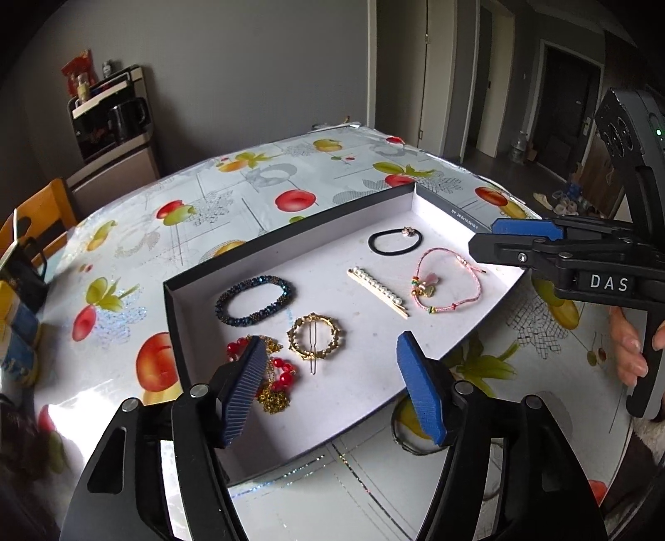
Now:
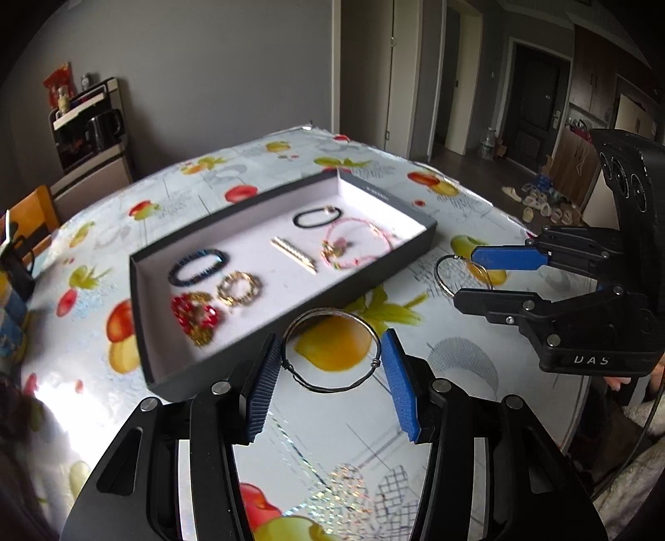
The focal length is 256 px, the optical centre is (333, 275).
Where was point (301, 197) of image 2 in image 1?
[373, 215]
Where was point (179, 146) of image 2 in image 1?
[208, 138]
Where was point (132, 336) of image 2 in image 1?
[173, 387]
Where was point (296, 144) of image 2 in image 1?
[348, 144]
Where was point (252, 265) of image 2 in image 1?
[329, 303]
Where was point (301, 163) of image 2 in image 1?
[359, 168]
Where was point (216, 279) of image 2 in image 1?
[283, 319]
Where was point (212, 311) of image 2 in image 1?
[285, 366]
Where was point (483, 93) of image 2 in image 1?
[516, 96]
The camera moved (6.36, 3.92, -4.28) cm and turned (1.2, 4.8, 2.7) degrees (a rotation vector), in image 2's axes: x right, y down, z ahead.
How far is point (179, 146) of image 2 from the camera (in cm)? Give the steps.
Same point in image 1: (208, 138)
Lens distortion: too large to triangulate
Estimated depth: about 106.9 cm
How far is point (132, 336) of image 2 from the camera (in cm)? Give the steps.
Same point in image 1: (173, 387)
Lens distortion: too large to triangulate
Estimated depth: about 19.5 cm
